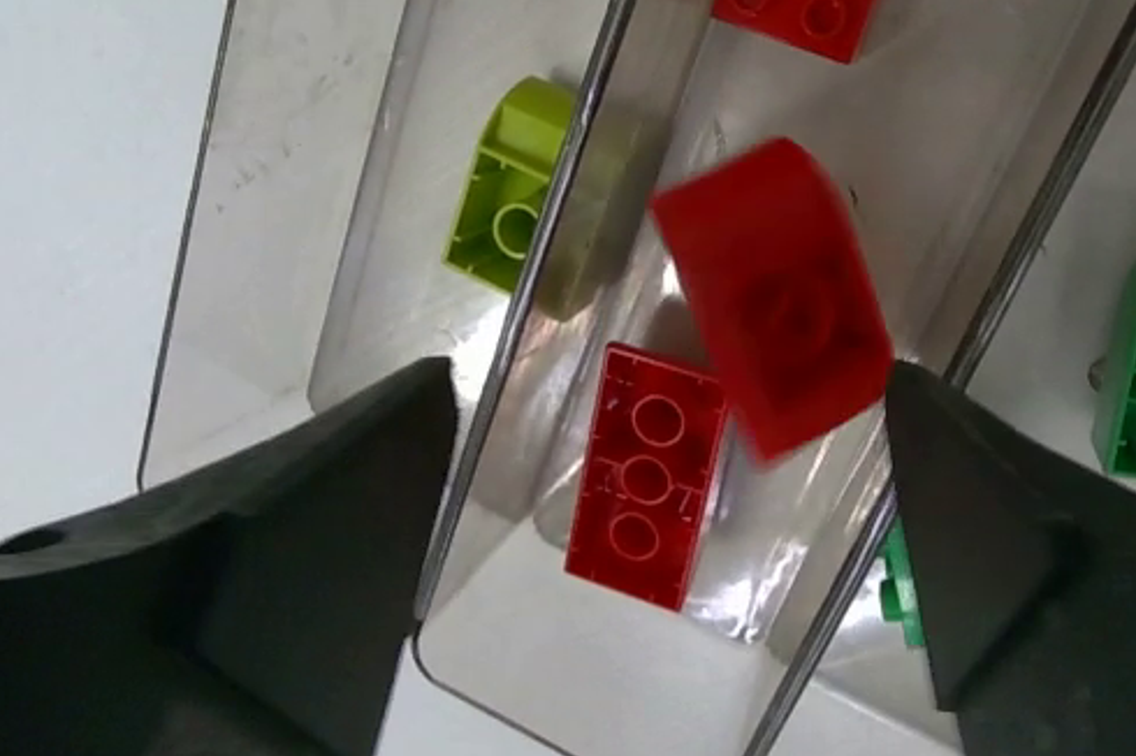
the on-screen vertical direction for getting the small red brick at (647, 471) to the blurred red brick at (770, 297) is up
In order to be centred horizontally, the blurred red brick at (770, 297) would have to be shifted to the left.
